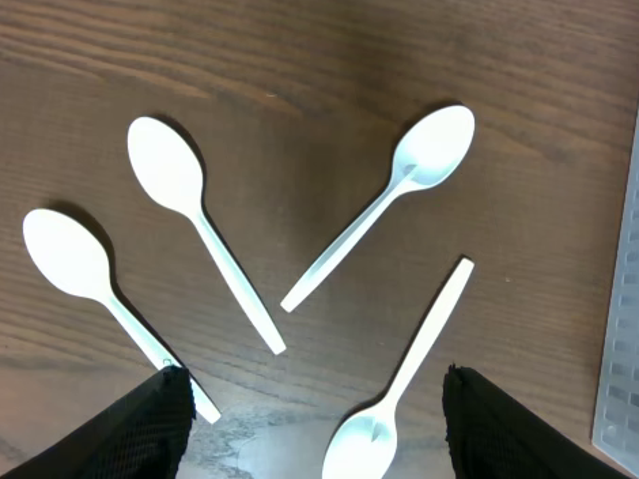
The white plastic spoon near (435, 143) is located 21.7 centimeters from the end effector's fingertips.
The handle near (233, 274) lies ahead of the gripper tips, along the gripper axis, by 16.7 centimeters.
To bring the tool in line with the handle near (233, 274), nudge it left.
